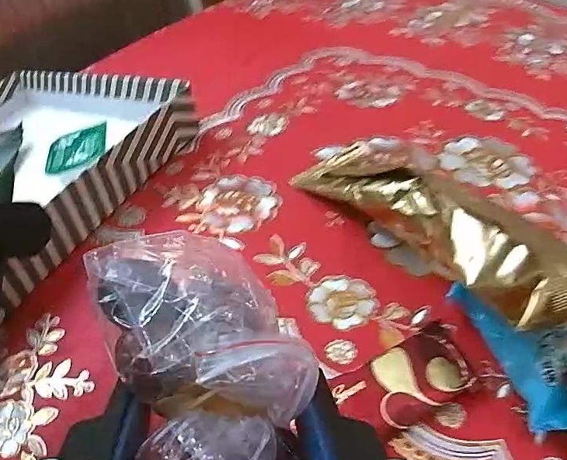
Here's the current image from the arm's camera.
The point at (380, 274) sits 215 mm from the camera.
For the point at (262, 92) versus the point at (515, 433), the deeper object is the point at (262, 92).
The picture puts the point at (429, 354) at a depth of 171 mm.
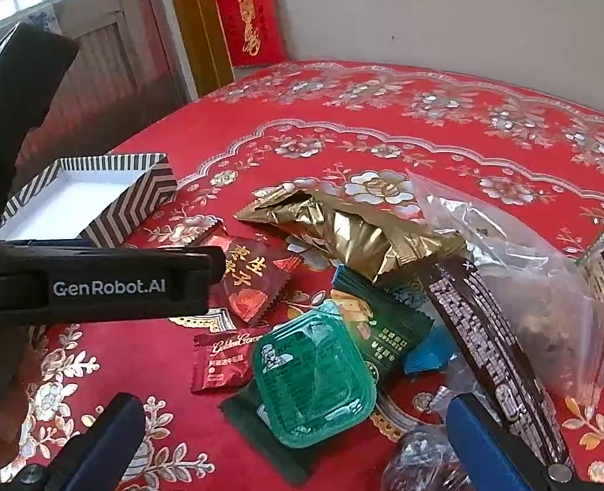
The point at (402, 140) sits 349 mm from the camera.
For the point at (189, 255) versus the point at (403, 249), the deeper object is the point at (403, 249).
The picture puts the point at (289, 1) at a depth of 616 mm.
